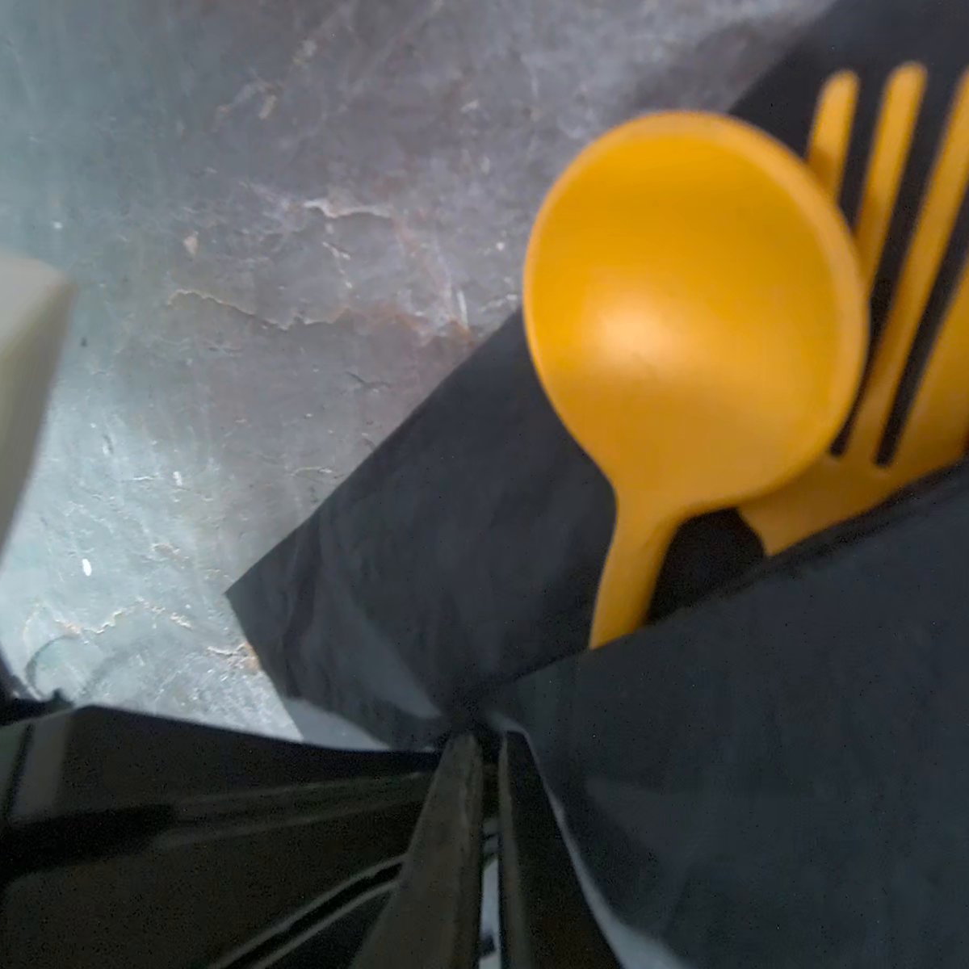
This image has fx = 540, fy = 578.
How far does the camera sit from the spoon at (694,309)?
A) 3.6 inches
B) 2.4 inches
B)
Are you pointing at the spoon at (694,309) closely enough that the miss is under 1 inch?
A) No
B) Yes
A)
